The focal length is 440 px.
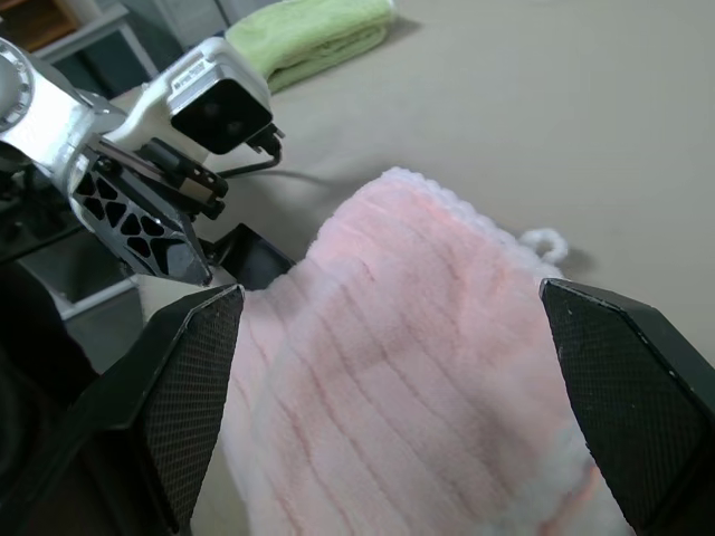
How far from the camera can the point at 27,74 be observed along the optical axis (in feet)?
0.753

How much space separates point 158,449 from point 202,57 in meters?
0.203

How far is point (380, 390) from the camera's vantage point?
14.9 centimetres

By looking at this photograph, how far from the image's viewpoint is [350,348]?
159mm

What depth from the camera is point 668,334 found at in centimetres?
6.9

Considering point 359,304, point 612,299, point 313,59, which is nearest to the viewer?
point 612,299

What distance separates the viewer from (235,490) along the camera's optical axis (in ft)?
0.503

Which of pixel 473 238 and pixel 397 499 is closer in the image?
pixel 397 499

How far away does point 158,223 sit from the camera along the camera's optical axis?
0.553ft

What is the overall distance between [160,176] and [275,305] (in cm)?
8.5

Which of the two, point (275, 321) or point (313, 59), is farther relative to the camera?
point (313, 59)

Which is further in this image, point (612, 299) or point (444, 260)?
point (444, 260)

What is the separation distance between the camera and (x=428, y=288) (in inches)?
6.64

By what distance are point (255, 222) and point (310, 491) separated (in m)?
0.187

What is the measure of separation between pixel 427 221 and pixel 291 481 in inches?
4.47

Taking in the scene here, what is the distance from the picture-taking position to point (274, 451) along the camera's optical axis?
145 millimetres

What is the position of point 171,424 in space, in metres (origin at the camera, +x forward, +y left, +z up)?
(0.064, 0.027, -0.023)

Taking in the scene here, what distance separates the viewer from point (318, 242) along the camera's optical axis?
20.8 cm

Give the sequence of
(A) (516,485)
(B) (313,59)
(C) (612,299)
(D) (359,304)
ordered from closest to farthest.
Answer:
(C) (612,299) → (A) (516,485) → (D) (359,304) → (B) (313,59)

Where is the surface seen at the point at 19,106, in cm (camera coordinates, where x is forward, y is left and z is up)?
(22.7, 17.4, 8.4)

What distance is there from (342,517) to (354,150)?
232 mm

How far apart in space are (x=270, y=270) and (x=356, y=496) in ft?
0.429

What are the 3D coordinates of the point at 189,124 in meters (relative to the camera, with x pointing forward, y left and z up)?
(0.219, 0.082, 0.071)
